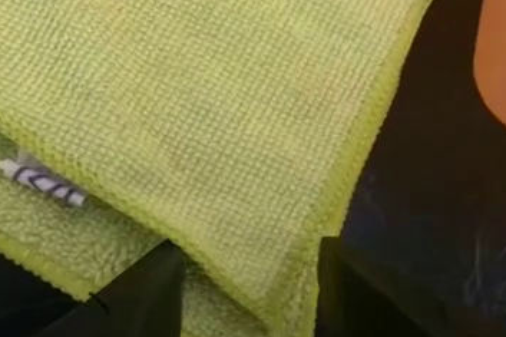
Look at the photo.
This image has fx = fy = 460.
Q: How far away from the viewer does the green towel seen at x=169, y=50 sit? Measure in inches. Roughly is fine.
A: About 5 in.
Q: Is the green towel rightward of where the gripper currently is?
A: No.
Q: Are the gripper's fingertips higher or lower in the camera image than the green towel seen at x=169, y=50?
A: Lower.
